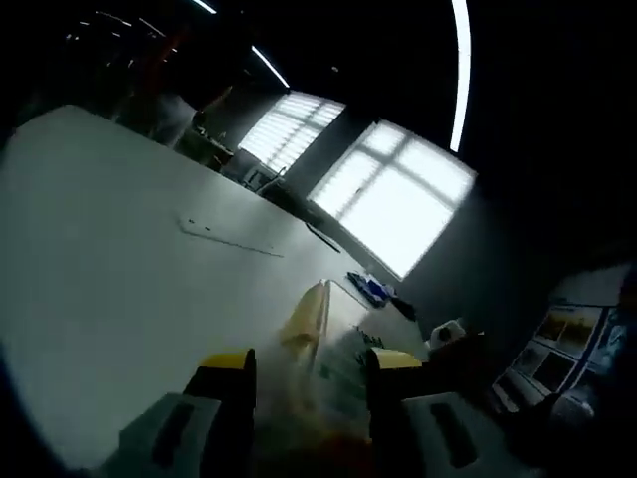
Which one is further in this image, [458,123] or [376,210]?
[376,210]

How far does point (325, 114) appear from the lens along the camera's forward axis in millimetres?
3039

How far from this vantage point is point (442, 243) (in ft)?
6.786

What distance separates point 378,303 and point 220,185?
0.816 m

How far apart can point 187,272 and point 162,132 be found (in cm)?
101.4

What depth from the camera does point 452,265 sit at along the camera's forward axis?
1.981 m

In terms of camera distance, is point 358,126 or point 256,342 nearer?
point 256,342

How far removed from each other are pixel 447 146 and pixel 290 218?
237.5 centimetres

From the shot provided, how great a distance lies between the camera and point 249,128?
12.579 feet

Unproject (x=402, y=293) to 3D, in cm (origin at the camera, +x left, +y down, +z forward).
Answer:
(-98.7, 46.9, 220.0)

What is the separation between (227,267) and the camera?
0.312m

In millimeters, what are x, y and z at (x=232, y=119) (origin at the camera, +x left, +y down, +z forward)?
(2075, -3324, 4203)

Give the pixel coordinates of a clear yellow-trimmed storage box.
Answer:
[333, 349]

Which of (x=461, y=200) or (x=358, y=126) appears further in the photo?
(x=358, y=126)

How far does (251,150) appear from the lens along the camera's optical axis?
366.4cm

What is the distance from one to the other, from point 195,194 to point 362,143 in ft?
9.218

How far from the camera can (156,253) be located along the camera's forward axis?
0.204 metres

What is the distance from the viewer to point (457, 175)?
204.3 cm
